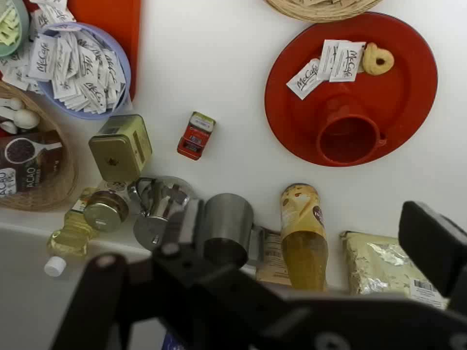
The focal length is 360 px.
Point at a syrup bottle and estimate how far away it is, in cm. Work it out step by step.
Pixel: (303, 238)
Edges: (280, 239), (326, 235)
Apparent span = sqrt((326 - 280)**2 + (239 - 235)**2) = 46 px
Real span ~ 7.5 cm
Depth = focal length * real span / apparent span = 360 * 7.5 / 46 = 58.7 cm
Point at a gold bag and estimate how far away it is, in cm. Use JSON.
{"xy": [383, 264], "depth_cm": 70.4}
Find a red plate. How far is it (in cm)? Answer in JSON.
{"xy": [412, 97], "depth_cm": 55.3}
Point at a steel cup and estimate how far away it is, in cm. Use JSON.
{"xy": [227, 224], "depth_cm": 66.5}
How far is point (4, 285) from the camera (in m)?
0.675
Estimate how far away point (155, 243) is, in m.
0.680
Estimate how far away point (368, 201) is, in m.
0.696
